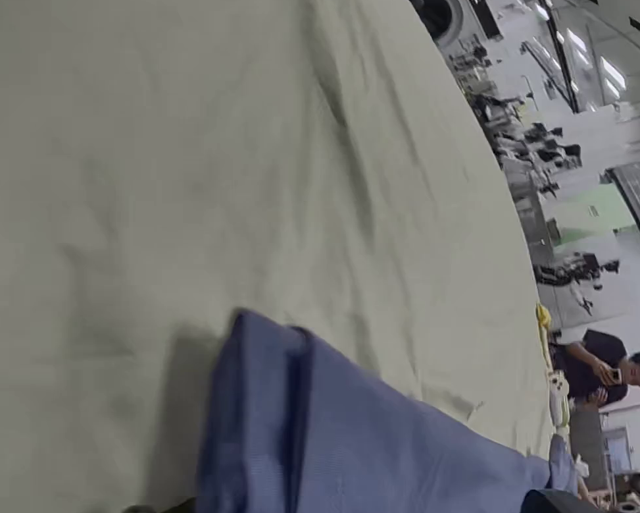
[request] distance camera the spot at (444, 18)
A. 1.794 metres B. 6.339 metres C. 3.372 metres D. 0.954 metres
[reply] A. 1.794 metres
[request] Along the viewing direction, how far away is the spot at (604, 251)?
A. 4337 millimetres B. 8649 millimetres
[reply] A. 4337 millimetres
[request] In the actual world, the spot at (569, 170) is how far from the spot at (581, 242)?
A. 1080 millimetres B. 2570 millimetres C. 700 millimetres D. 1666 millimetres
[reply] B. 2570 millimetres
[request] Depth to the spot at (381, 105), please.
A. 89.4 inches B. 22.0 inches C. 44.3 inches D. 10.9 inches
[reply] D. 10.9 inches
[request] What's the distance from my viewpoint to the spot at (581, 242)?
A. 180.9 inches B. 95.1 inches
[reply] A. 180.9 inches
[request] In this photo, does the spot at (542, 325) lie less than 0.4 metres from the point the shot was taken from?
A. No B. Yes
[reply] A. No
